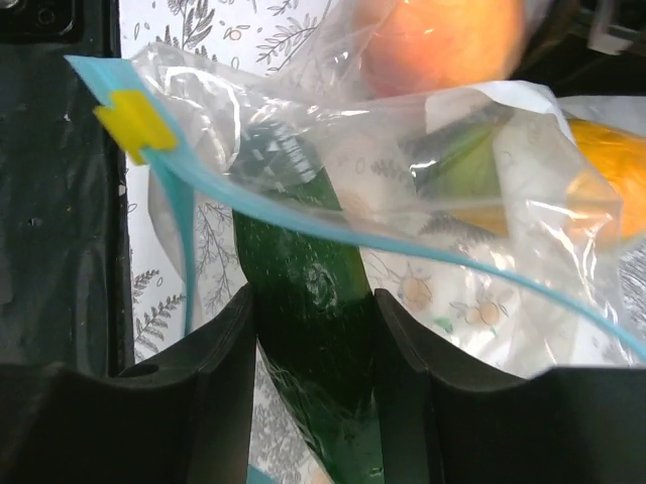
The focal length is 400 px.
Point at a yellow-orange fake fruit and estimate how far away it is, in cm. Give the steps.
Pixel: (425, 45)
Edge pixels: (358, 47), (522, 47)
Span in pixels = 522 − 358 = 164 px
Physical span ≈ 7.1 cm
Depth = focal length × physical span / span in pixels = 400 × 7.1 / 164 = 17.3 cm
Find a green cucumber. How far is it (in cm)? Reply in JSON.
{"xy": [315, 310], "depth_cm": 12.8}
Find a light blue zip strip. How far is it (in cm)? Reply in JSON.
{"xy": [281, 216], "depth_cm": 13.3}
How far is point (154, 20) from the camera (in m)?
0.217
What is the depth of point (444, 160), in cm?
19.0
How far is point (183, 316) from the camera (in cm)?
21.4
